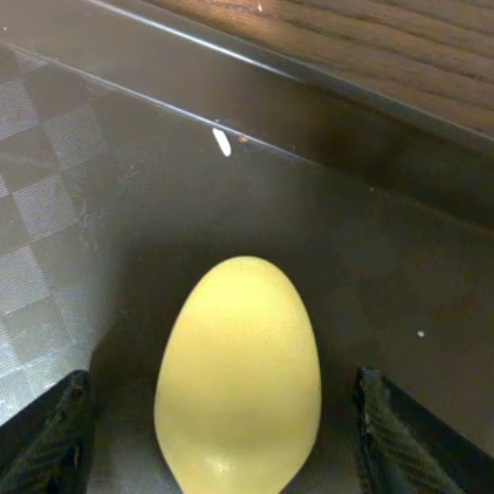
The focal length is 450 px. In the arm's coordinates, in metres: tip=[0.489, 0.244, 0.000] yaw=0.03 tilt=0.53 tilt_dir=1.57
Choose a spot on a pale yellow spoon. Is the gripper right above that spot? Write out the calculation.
Pale yellow spoon: at (238, 404)
Spot straight below the gripper: (212, 408)
Offset right in the picture ≈ 0.005 m
Offset up in the picture ≈ 0.004 m
Picture right, in the arm's axes = (cos(yaw), sin(yaw)) = (cos(0.03), sin(0.03)) = (1.000, 0.030)
Picture up, in the arm's axes = (-sin(yaw), cos(yaw)) = (-0.030, 1.000)
Move = offset right · picture right + offset up · picture up = 0.005 · (1.000, 0.030) + 0.004 · (-0.030, 1.000) = (0.005, 0.004) m
Goal = tip + move = (0.489, 0.244) + (0.005, 0.004) = (0.494, 0.248) m
Distance to move = √(0.005² + 0.004²) = 0.006 m
Lined up (within 0.02 m)? 0.006 < 0.02, so yes
